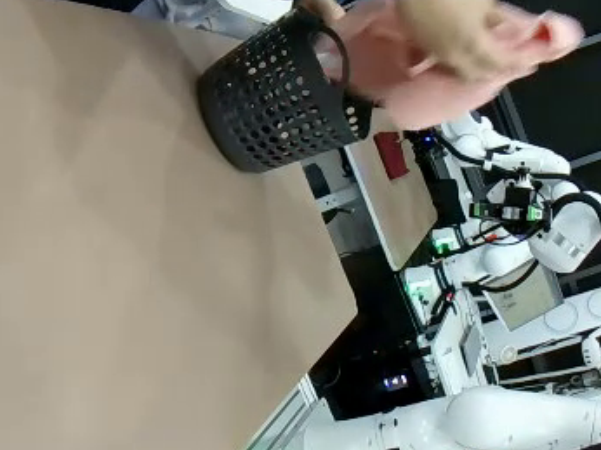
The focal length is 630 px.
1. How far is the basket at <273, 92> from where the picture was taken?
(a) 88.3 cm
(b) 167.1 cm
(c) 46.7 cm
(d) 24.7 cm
(a)
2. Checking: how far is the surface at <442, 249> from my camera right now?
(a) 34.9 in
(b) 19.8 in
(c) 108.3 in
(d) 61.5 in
(c)
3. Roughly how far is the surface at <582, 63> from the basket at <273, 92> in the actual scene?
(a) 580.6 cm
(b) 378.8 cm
(b)
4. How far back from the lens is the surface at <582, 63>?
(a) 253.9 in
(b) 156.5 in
(b)
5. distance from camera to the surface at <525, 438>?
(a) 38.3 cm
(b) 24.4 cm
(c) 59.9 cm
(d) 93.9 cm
(d)
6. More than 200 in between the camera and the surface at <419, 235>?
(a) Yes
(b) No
(b)
